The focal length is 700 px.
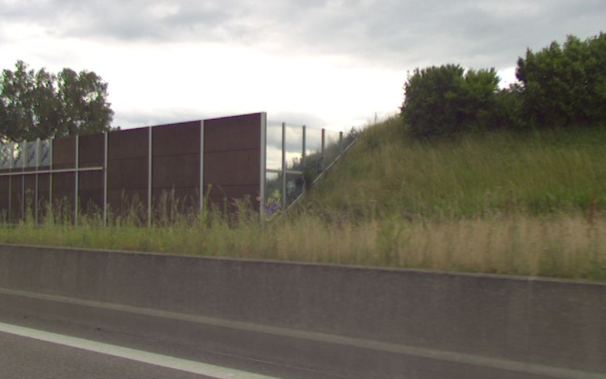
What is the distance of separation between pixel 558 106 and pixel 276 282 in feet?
122

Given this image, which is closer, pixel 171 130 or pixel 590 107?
pixel 590 107

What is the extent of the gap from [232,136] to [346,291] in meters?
35.4

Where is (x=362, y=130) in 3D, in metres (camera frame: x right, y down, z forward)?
(4.19, -4.12, 51.36)

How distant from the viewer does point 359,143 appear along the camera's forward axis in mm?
49447

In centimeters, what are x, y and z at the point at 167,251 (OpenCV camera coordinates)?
(-171, 75, 873)

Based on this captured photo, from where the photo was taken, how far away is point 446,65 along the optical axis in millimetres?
45291

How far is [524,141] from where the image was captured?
4133 centimetres

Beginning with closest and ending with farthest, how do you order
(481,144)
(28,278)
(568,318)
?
(568,318)
(28,278)
(481,144)

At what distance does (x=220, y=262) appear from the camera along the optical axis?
7.12 m

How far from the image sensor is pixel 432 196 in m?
38.8

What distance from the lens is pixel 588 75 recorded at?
39290mm

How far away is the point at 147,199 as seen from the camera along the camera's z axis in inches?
1805

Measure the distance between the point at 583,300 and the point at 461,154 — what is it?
37891mm

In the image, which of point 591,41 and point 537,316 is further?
point 591,41

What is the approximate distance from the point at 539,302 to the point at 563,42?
39.0 metres

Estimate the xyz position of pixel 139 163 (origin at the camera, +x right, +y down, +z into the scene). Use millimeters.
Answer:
(-10980, -1660, 46427)

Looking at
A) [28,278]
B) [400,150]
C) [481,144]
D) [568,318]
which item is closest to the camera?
[568,318]

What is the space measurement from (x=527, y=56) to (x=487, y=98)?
3842mm

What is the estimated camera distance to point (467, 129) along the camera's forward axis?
145ft

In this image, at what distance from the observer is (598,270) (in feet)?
18.0

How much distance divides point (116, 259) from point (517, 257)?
4500 mm

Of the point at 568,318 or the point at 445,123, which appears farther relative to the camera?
the point at 445,123
